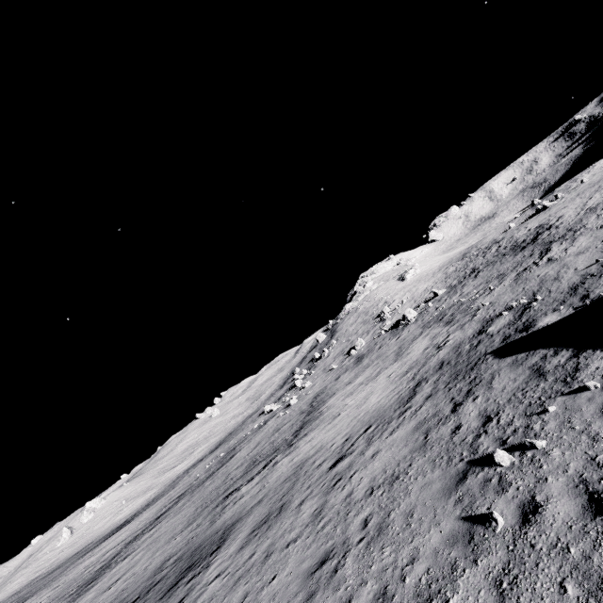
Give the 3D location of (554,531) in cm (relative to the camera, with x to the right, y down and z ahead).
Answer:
(400, 364, 476)

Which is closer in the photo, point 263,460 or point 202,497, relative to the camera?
point 263,460

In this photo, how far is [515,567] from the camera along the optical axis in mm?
4652

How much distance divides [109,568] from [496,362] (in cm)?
2981

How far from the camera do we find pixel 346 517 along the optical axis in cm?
884

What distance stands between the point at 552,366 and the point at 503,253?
109 feet

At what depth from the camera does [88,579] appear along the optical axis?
76.3 ft

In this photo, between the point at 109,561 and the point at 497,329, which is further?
the point at 109,561

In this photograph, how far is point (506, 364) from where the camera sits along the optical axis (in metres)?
11.4

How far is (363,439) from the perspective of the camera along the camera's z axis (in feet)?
44.9

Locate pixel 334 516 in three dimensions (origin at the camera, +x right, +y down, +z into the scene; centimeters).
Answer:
(103, 662, 927)

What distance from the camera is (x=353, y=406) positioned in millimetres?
20094

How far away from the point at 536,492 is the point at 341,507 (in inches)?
229

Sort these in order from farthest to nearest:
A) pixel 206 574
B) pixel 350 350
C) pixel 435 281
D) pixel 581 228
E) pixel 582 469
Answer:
pixel 435 281, pixel 350 350, pixel 581 228, pixel 206 574, pixel 582 469

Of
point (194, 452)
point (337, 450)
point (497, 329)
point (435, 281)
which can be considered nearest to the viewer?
point (337, 450)

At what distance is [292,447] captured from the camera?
20.5 m

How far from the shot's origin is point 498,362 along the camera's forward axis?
39.5 ft

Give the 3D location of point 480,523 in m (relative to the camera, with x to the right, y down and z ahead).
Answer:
(3.43, 4.24, 5.76)

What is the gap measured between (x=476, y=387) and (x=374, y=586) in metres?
7.64

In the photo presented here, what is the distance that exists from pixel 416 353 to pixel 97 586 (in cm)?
2661

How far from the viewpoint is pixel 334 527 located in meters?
8.80

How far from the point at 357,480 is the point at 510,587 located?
21.1 feet

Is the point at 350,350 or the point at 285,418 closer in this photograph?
the point at 285,418
